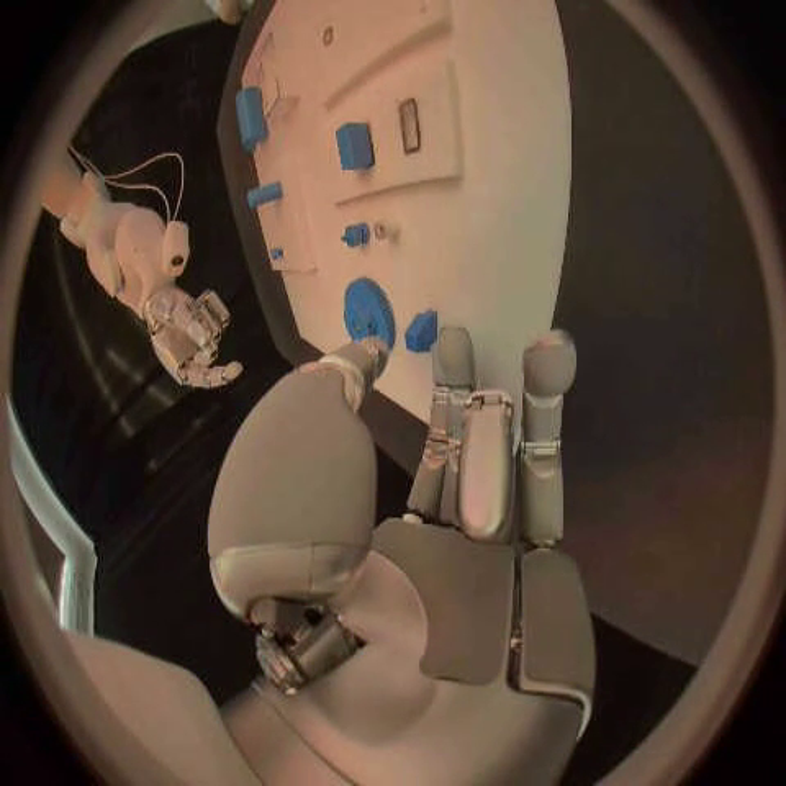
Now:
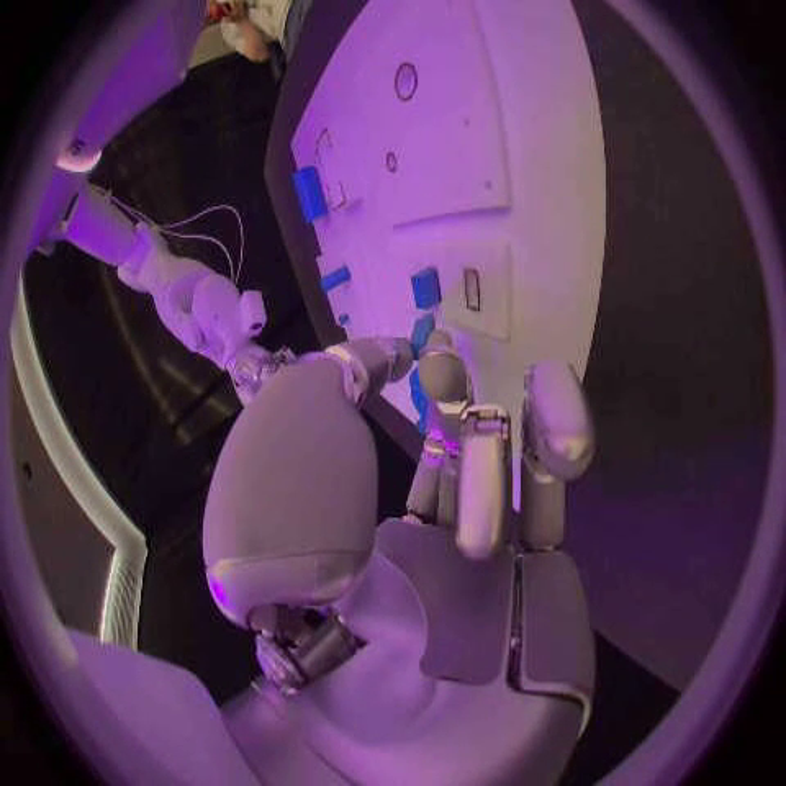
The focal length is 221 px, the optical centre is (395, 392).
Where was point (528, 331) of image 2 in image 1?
[484, 159]
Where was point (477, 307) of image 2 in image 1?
[417, 146]
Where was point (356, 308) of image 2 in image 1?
[288, 233]
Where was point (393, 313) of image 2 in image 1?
[325, 216]
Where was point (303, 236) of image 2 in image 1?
[244, 178]
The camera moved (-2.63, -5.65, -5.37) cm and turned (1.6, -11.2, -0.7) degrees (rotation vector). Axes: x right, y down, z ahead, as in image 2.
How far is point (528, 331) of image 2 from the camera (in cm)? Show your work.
Same point in image 1: (484, 159)
Lens distortion: too large to triangulate
Estimated depth: about 12.5 cm
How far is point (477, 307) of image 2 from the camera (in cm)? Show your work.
Same point in image 1: (417, 146)
Lens distortion: too large to triangulate
Estimated depth: about 14.3 cm
